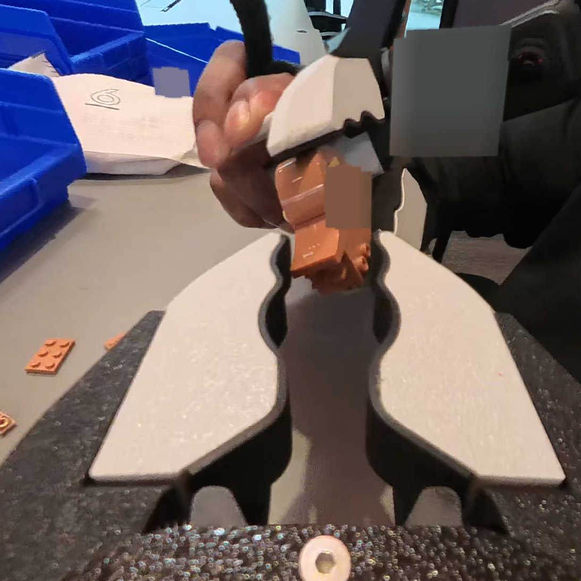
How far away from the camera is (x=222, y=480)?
2.70 inches

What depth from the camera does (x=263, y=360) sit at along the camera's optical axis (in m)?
0.083

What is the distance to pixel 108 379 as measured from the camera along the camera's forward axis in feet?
0.266

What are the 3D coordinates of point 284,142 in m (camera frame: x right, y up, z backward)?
(-0.001, 0.043, -0.123)

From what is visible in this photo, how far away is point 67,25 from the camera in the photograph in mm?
674

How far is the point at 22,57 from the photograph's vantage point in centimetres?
52.4

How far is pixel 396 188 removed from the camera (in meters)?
0.181

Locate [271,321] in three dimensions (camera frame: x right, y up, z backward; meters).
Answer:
(-0.004, -0.007, -0.099)

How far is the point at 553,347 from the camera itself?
0.962 feet

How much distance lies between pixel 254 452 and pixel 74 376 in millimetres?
226

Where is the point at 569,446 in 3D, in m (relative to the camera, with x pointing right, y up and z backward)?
(0.044, -0.024, -0.063)

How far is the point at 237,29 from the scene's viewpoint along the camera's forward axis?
4.832ft

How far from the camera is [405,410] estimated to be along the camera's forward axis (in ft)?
0.232
